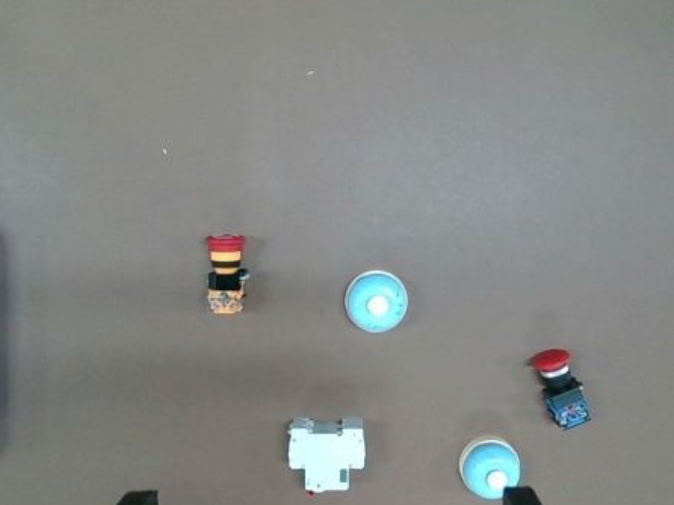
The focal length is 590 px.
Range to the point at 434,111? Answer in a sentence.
Looking through the camera, the point at 434,111 is about 0.602 m away.

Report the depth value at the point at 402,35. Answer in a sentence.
The depth of the point at 402,35 is 0.598 m.

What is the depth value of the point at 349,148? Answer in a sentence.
The point at 349,148 is at a depth of 0.606 m.

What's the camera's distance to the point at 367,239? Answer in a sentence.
Measured from the camera, the point at 367,239 is 0.611 m away.

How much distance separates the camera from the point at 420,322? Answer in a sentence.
The camera is separated from the point at 420,322 by 0.614 m.

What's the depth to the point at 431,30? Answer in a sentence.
The camera depth at the point at 431,30 is 0.597 m.

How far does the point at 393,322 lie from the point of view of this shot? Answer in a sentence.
Looking through the camera, the point at 393,322 is about 0.583 m away.

